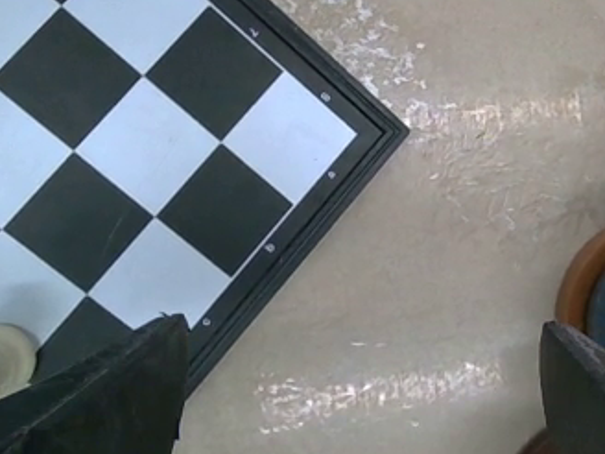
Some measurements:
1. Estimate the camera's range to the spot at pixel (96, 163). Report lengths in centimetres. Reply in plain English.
The camera is 26 cm from the spot at pixel (96, 163).
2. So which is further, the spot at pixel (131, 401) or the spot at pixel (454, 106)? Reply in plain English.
I think the spot at pixel (454, 106).
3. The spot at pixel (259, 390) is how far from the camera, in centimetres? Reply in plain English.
The depth is 29 cm.
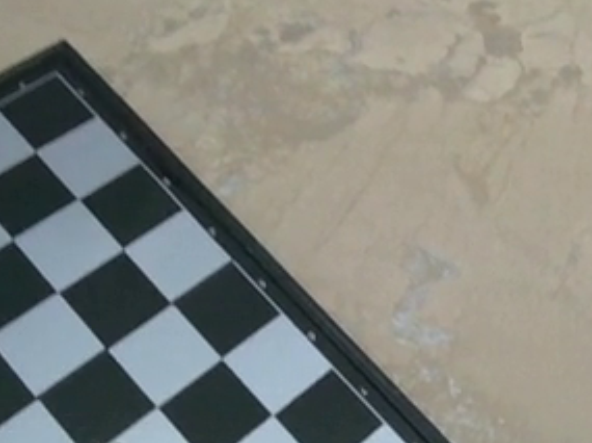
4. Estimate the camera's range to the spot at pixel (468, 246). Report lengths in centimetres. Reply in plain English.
The camera is 43 cm from the spot at pixel (468, 246).
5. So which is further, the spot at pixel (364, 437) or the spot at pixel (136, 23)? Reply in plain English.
I think the spot at pixel (136, 23).
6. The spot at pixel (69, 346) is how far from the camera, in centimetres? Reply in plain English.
The depth is 37 cm.
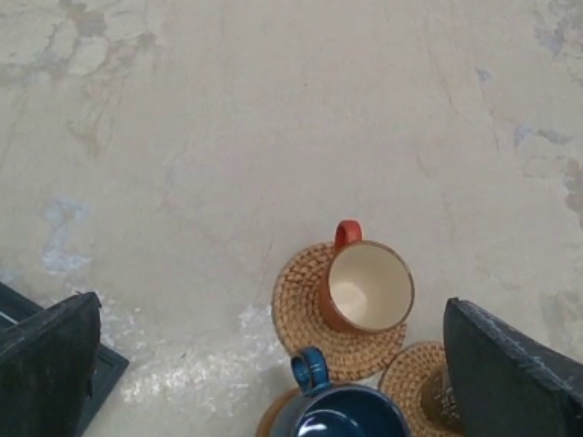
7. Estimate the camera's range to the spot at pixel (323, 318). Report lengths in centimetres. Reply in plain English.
The camera is 43 cm from the spot at pixel (323, 318).
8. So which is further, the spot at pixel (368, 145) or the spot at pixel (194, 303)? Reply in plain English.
I think the spot at pixel (368, 145).
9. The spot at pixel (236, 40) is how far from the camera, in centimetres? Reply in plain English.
The depth is 52 cm.
